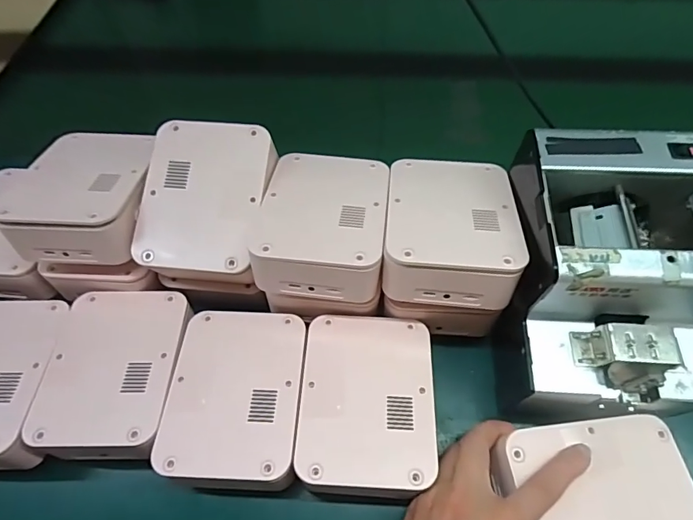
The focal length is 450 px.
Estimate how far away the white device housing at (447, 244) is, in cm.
35.1
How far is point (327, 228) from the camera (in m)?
0.342
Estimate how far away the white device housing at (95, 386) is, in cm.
36.5
